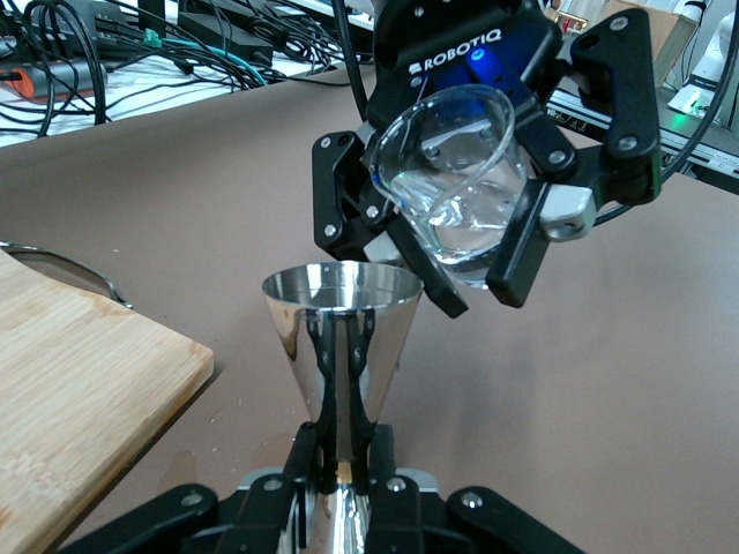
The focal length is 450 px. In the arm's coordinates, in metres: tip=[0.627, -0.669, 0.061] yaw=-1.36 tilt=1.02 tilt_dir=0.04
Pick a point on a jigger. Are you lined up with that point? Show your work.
Jigger: pixel (342, 317)
Going straight down, the gripper lands at: (345, 450)
Offset right in the picture: about -0.016 m
Offset up in the picture: about -0.003 m
Picture right, in the arm's axes = (cos(yaw), sin(yaw)) = (cos(-1.36), sin(-1.36)) = (0.209, -0.978)
Picture up, in the arm's axes = (-sin(yaw), cos(yaw)) = (0.978, 0.209)
Move = offset right * picture right + offset up * picture up = -0.016 * (0.209, -0.978) + (-0.003) * (0.978, 0.209) = (-0.006, 0.015) m
Goal = tip + move = (0.627, -0.669) + (-0.006, 0.015) = (0.621, -0.654) m
Distance to move = sqrt((-0.006)^2 + 0.015^2) = 0.016 m
Lined up (within 0.02 m)? 0.016 < 0.02, so yes
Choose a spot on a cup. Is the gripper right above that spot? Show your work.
Cup: pixel (454, 185)
Going straight down, the gripper lands at: (345, 450)
Offset right in the picture: about 0.023 m
Offset up in the picture: about 0.069 m
Picture right, in the arm's axes = (cos(yaw), sin(yaw)) = (cos(-1.36), sin(-1.36)) = (0.209, -0.978)
Picture up, in the arm's axes = (-sin(yaw), cos(yaw)) = (0.978, 0.209)
Move = offset right * picture right + offset up * picture up = 0.023 * (0.209, -0.978) + 0.069 * (0.978, 0.209) = (0.072, -0.008) m
Goal = tip + move = (0.627, -0.669) + (0.072, -0.008) = (0.699, -0.677) m
Distance to move = sqrt(0.072^2 + (-0.008)^2) = 0.072 m
Lined up (within 0.02 m)? 0.072 >= 0.02, so no
